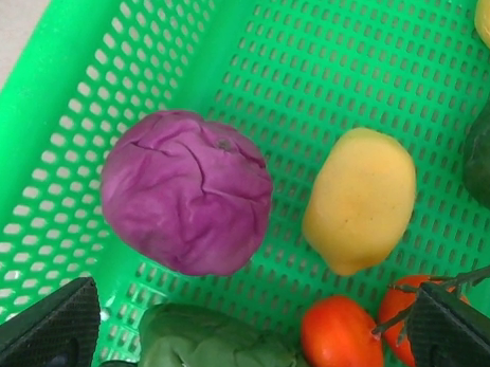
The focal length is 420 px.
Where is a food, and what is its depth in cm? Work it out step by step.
Location: (361, 204)
Edges: (333, 270), (388, 136)
Size in the image = √((388 − 333)² + (270 − 136)²) = 145 px
Real size ≈ 6.8 cm
Depth = focal length × real size / size in the image = 420 × 6.8 / 145 = 19.7 cm
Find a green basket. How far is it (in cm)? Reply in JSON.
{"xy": [294, 26], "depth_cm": 25.1}
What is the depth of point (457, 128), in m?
0.235
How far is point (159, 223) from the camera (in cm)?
15.9
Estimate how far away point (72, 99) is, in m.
0.157
